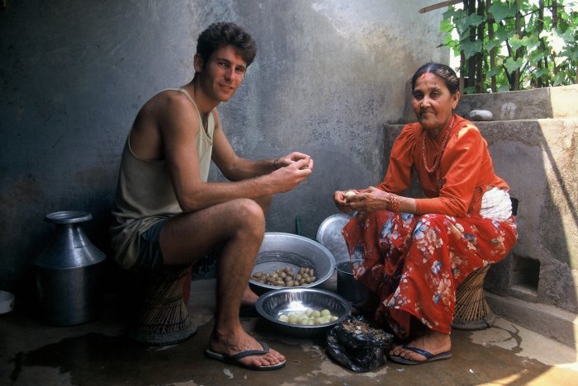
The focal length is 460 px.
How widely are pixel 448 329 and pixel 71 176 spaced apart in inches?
110

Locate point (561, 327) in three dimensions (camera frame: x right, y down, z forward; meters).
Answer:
(1.71, 0.84, 2.92)

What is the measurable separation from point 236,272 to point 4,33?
2.34 m

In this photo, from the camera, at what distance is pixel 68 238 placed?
3.06m

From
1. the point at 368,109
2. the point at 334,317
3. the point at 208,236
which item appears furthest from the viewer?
the point at 368,109

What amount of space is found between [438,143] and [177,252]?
179cm

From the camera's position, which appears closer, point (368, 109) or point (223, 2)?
point (223, 2)

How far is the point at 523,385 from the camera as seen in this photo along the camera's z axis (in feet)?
8.01

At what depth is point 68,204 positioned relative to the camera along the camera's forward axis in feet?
11.3

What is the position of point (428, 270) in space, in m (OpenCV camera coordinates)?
(0.79, 0.44, 2.62)

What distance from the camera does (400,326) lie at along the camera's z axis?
278cm

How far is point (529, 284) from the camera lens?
334cm

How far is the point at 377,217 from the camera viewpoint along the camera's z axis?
2.99 meters

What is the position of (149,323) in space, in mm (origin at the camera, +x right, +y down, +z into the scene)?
(-860, 804, 2848)

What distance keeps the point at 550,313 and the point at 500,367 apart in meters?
0.64

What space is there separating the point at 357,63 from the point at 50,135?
266cm

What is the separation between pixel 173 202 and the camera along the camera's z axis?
2863 mm

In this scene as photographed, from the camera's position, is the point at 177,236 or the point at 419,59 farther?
the point at 419,59

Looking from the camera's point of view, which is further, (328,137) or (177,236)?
(328,137)

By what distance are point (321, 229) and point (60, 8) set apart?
2.68 m

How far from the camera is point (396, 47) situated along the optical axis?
4461mm

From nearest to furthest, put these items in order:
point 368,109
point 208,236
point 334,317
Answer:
1. point 208,236
2. point 334,317
3. point 368,109

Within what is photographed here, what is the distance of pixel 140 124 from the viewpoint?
2.67m
